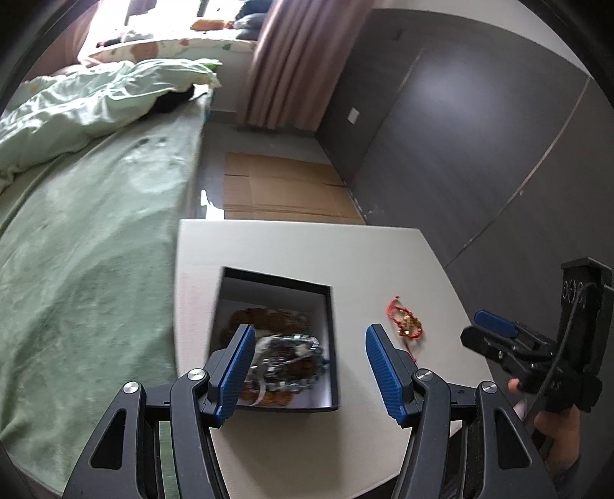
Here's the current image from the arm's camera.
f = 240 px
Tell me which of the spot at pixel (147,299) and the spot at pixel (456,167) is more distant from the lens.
Farther: the spot at pixel (456,167)

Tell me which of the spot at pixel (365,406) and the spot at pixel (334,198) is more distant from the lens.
Farther: the spot at pixel (334,198)

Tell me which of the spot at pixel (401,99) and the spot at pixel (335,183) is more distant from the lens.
Farther: the spot at pixel (335,183)

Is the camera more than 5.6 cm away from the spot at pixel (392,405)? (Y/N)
Y

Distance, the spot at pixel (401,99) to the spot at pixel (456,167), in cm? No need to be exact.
It's about 47 cm.

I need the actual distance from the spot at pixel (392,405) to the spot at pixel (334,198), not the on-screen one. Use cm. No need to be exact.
Best guess: 122 cm.

